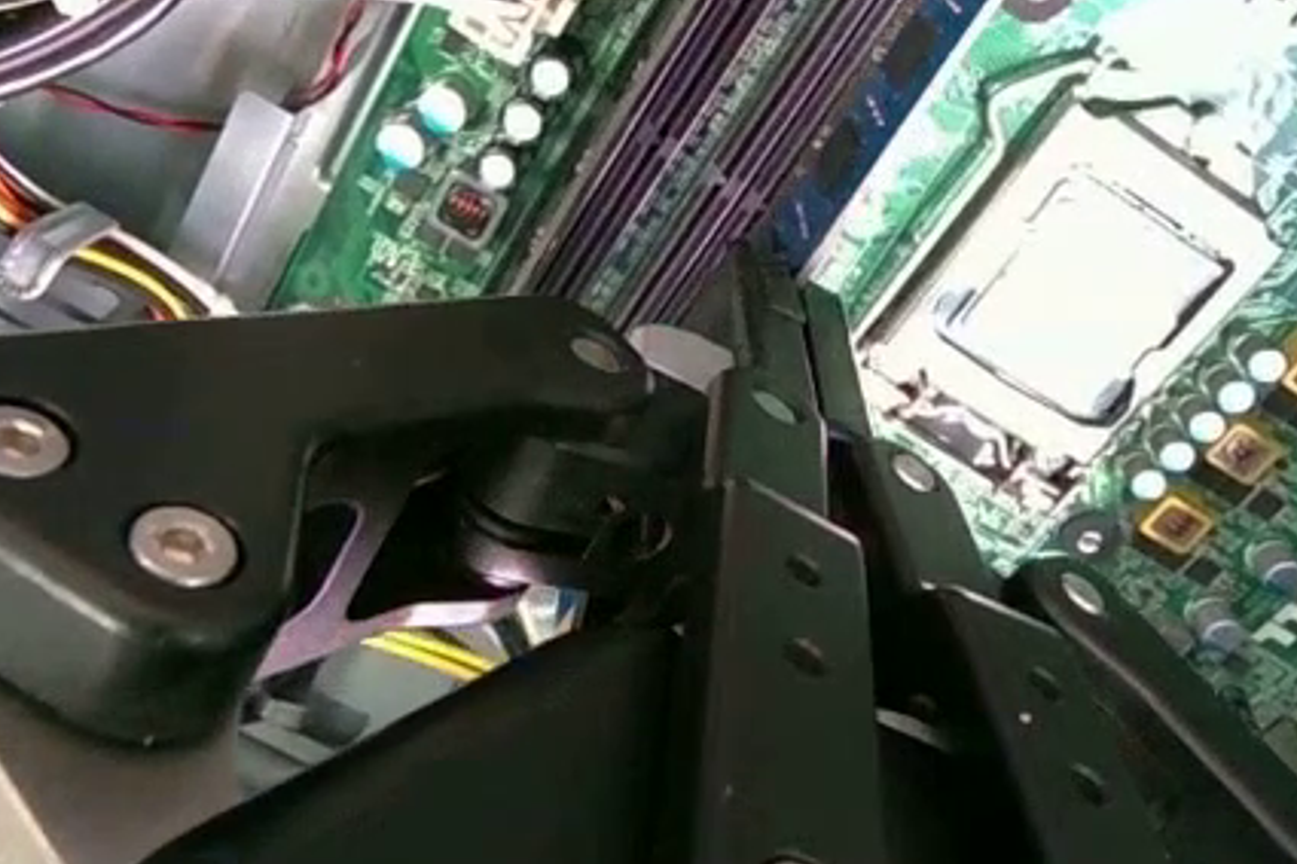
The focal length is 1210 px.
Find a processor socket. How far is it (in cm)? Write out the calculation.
Position in the image: (1094, 264)
Endpoints: (971, 411), (1182, 158)
Apparent span = √((1182 - 971)² + (411 - 158)²) = 329 px
Physical span ≈ 5.5 cm
Depth = focal length × physical span / apparent span = 1210 × 5.5 / 329 = 20.2 cm
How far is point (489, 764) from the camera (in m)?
0.071
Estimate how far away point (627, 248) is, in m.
0.207
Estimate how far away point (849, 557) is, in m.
0.099
